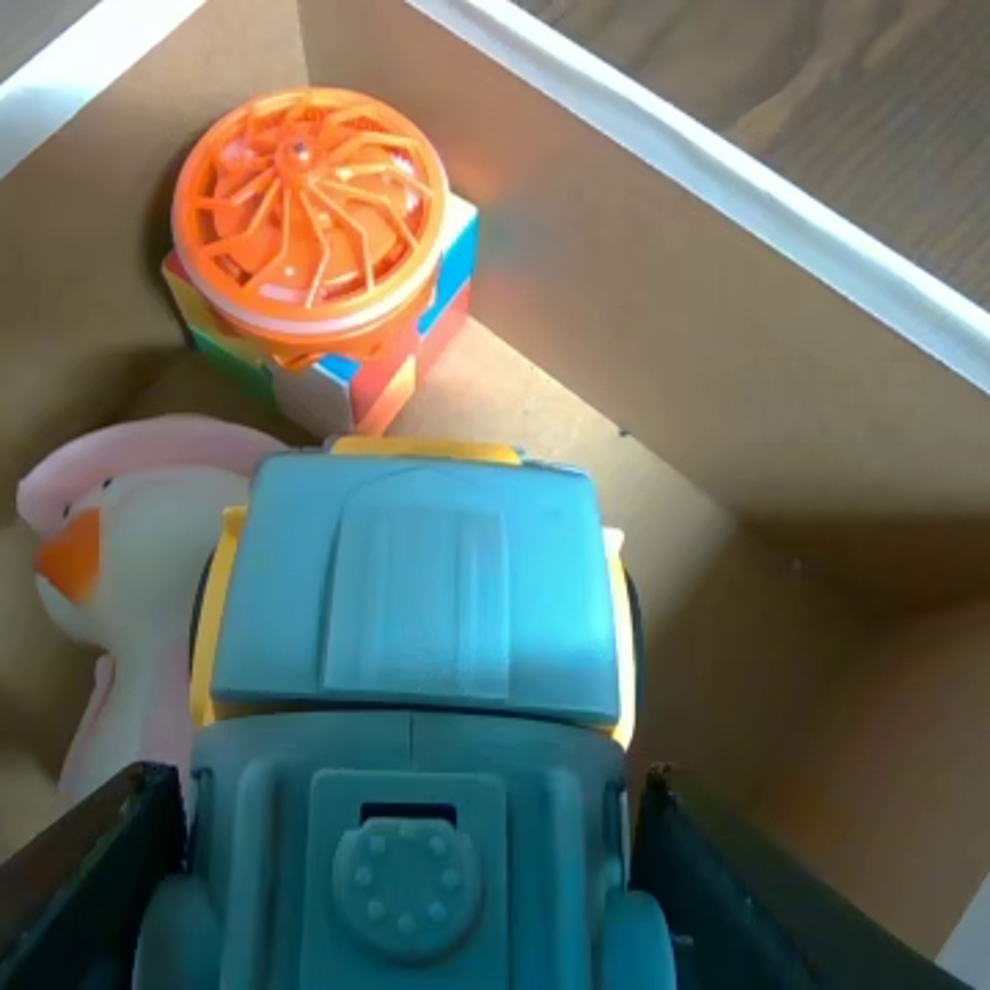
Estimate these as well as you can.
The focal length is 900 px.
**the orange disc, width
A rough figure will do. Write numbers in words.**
Five centimetres.

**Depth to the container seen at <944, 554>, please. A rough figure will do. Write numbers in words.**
Seventeen centimetres.

